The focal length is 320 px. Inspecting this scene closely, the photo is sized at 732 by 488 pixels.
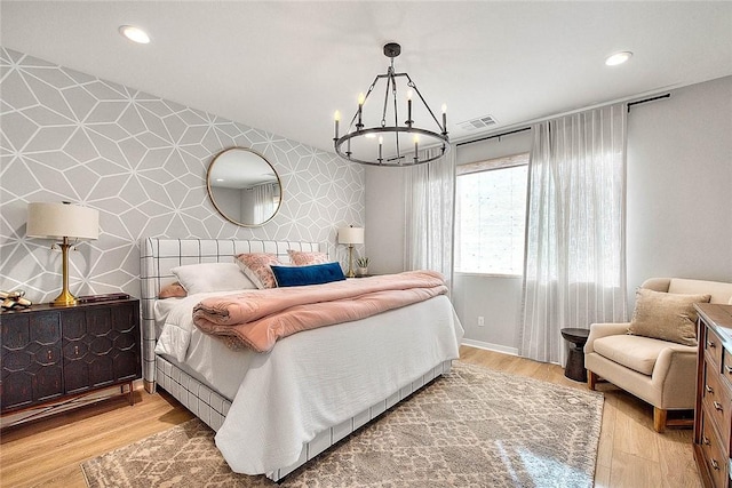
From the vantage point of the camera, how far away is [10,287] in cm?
225

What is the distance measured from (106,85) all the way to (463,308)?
4.32 metres

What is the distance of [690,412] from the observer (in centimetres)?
223

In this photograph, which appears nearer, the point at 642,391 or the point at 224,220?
the point at 642,391

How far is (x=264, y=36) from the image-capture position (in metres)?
2.12

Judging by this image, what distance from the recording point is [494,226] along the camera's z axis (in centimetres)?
394

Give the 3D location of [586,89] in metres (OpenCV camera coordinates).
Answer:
(1.94, -1.36, 2.83)

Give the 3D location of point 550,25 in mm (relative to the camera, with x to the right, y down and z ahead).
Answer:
(1154, -1365, 2002)

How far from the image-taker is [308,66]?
8.13 feet

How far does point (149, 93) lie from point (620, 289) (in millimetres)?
4703

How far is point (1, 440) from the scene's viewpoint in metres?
2.04

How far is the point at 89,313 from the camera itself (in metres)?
2.29

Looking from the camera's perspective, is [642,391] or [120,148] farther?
[120,148]

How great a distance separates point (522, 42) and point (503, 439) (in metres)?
2.60

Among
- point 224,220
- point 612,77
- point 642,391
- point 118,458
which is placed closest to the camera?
point 118,458

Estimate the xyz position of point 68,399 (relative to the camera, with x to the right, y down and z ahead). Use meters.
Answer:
(-2.03, 1.06, 2.18)

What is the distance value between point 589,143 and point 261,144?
355cm

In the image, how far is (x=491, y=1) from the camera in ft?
5.94

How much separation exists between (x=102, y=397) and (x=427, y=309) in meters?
2.70

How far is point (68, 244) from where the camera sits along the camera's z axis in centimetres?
233

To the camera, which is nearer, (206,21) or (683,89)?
(206,21)

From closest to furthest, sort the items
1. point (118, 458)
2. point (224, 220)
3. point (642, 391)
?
point (118, 458), point (642, 391), point (224, 220)

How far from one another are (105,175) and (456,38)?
295 cm
